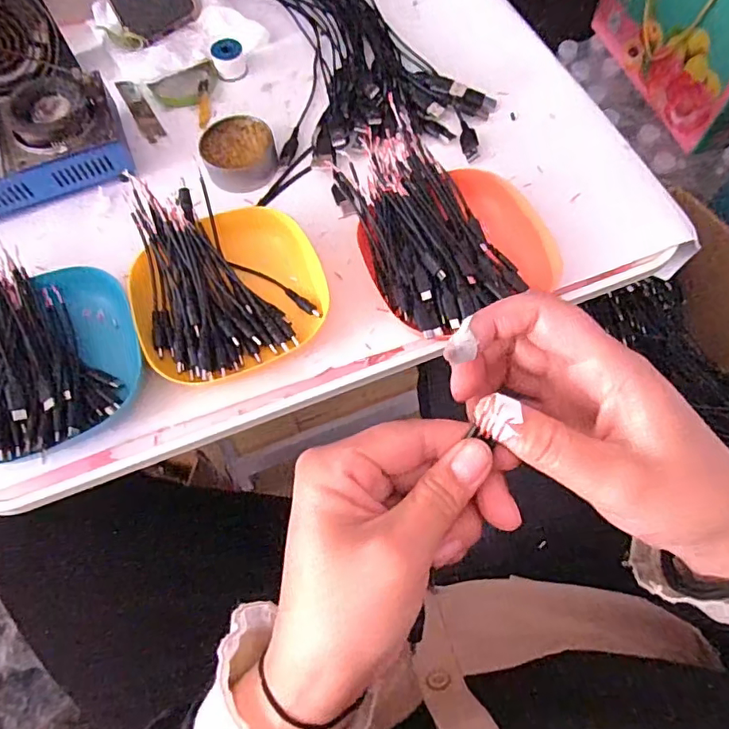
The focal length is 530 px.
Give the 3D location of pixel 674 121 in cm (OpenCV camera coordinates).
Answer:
(48.1, -37.6, 82.7)

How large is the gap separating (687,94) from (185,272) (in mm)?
794

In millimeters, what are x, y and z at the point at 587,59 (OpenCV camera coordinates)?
(376, -515, 899)

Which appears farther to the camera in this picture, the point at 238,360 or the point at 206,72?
the point at 206,72

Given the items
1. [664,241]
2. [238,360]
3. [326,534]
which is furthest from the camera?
[664,241]

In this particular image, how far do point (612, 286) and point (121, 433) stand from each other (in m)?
0.389

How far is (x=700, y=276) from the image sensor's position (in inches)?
28.75

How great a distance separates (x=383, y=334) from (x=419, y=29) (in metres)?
0.344

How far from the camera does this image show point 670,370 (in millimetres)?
613

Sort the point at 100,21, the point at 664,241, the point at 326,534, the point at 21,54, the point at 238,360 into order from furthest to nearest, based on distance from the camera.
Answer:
the point at 100,21
the point at 21,54
the point at 664,241
the point at 238,360
the point at 326,534

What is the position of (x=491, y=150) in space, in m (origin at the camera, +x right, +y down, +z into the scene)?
(0.113, -0.190, 0.473)

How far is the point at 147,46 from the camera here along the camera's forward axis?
0.541 metres

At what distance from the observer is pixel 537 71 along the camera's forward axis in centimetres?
51.0

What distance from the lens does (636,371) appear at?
212mm

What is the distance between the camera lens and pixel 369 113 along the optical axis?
0.469 m

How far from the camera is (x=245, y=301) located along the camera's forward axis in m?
0.403

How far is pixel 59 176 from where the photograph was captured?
0.450 metres

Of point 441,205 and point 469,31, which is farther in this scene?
point 469,31

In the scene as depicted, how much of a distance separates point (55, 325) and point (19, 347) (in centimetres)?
3.0

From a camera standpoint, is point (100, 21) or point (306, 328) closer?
point (306, 328)

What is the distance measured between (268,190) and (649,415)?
369 millimetres

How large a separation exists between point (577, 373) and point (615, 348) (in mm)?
18

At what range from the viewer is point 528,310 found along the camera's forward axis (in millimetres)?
222
